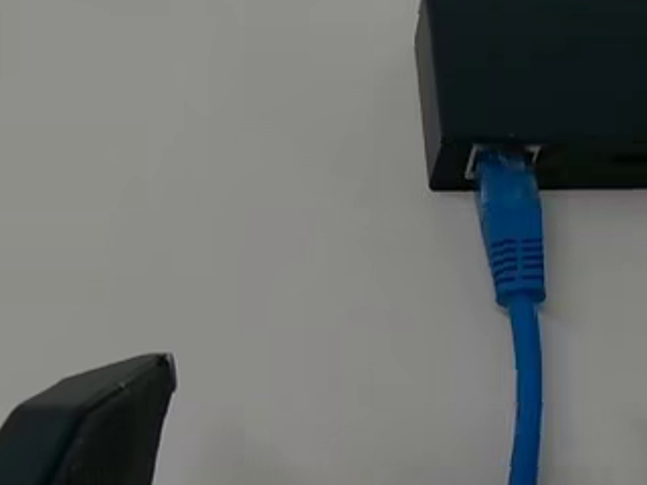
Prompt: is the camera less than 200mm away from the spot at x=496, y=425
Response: Yes.

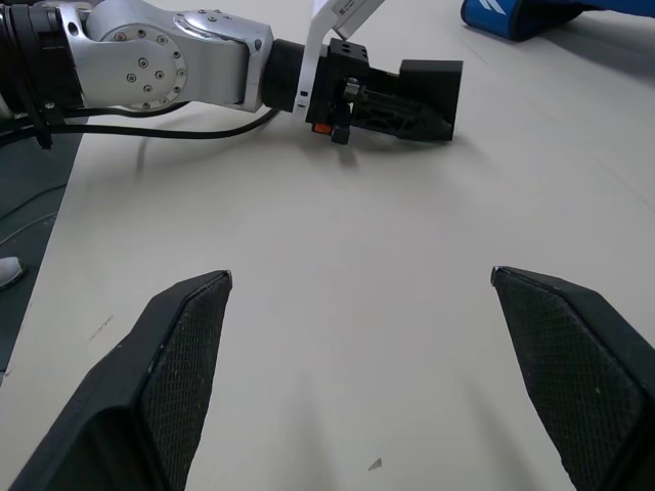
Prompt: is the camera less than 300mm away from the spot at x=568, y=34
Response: No.

